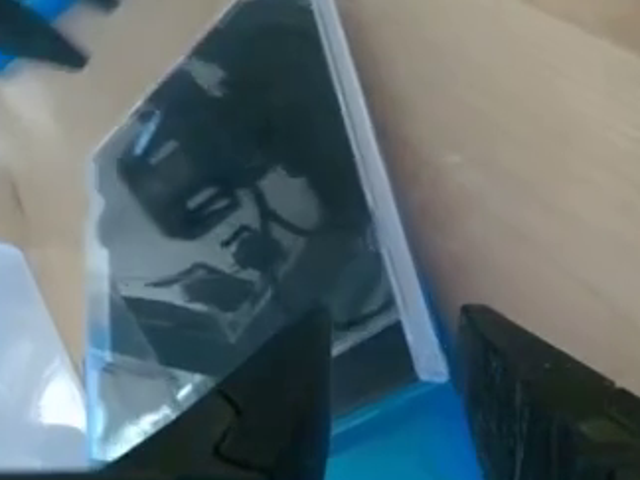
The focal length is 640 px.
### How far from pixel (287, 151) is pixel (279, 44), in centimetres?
3.9 centimetres.

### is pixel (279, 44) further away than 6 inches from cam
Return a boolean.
True

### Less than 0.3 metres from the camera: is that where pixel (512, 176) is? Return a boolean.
True

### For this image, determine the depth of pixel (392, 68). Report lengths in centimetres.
18.2 centimetres.

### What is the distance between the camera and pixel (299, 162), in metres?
0.191 metres.

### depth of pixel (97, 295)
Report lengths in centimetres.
25.5 centimetres.

